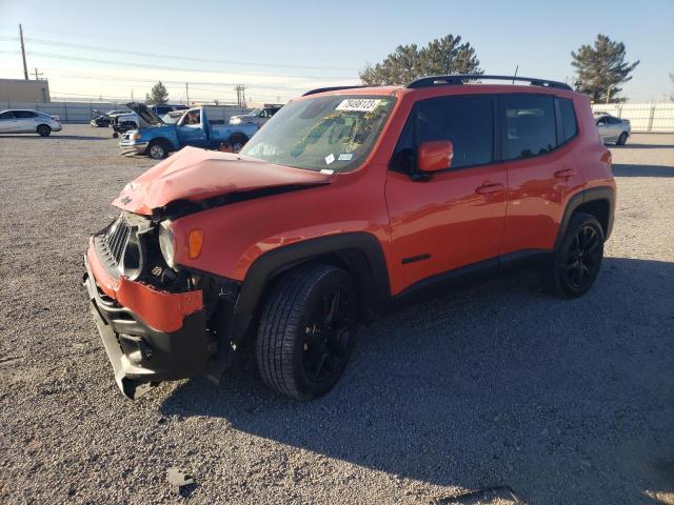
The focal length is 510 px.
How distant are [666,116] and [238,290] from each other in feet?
167

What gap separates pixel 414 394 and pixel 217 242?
5.23 feet

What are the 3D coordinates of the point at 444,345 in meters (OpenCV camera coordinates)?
(0.83, 0.71, 3.90)

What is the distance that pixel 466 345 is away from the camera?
3.91m

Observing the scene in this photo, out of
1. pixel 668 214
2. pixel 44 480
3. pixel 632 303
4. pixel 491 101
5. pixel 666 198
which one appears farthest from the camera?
pixel 666 198

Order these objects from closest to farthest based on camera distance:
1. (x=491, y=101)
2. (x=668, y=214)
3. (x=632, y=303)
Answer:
(x=491, y=101), (x=632, y=303), (x=668, y=214)

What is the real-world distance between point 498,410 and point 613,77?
232 ft

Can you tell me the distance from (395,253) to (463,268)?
2.62 feet

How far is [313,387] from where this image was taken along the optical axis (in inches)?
121

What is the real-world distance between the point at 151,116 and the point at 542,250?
14.8m

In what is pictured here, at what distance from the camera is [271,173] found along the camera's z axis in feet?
10.2

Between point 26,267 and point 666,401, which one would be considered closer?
point 666,401

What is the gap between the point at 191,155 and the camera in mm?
3660

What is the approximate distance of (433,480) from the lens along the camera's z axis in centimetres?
252

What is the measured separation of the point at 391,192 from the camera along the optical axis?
10.8 ft

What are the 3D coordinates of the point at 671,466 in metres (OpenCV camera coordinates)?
(1.71, 1.10, 2.61)

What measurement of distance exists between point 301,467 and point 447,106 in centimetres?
262

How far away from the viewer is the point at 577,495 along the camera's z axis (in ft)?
7.93

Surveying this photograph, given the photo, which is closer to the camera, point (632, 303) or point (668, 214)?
point (632, 303)

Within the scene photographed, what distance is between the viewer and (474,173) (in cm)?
380

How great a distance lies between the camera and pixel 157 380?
2766mm

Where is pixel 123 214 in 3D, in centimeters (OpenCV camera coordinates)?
(-140, -25, 334)

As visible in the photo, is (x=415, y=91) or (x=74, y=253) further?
(x=74, y=253)
